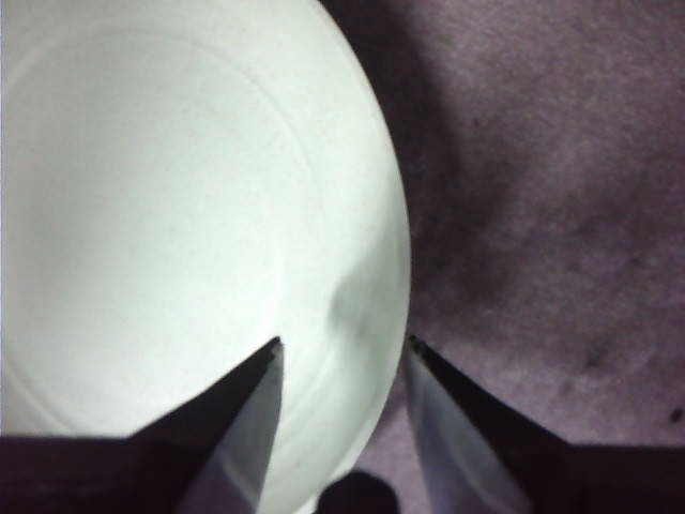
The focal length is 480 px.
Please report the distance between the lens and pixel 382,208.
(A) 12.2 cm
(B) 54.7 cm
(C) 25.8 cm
A
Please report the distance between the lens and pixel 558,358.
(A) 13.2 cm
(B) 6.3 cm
A
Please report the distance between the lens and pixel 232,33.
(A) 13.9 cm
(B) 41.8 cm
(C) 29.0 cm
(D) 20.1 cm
A
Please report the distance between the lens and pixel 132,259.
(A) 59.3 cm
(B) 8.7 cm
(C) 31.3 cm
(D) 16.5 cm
D
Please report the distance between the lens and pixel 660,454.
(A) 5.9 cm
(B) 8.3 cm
A
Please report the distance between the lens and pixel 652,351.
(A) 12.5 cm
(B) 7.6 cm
A
